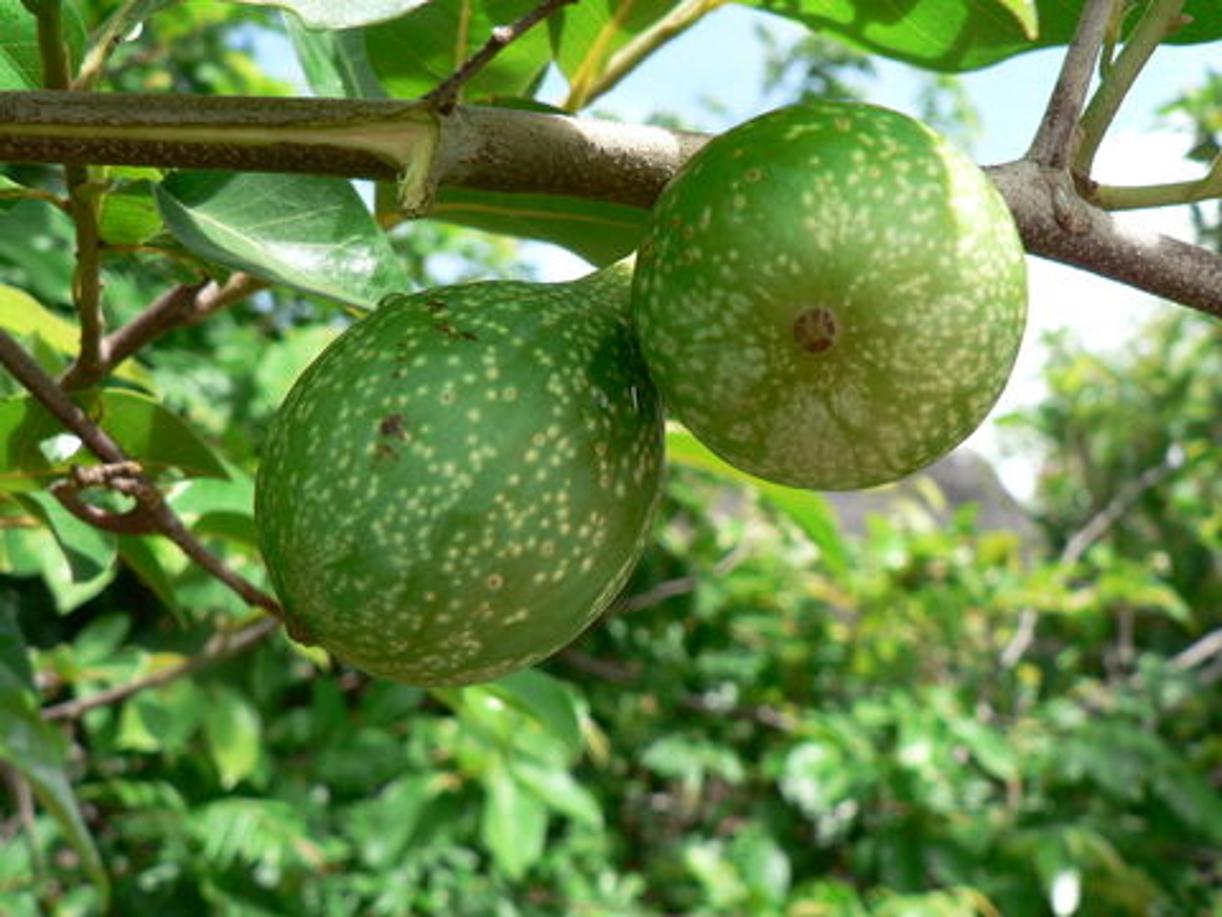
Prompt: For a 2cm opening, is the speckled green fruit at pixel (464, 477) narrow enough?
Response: no

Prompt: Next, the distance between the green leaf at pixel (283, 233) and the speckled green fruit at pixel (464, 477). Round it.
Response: 4cm

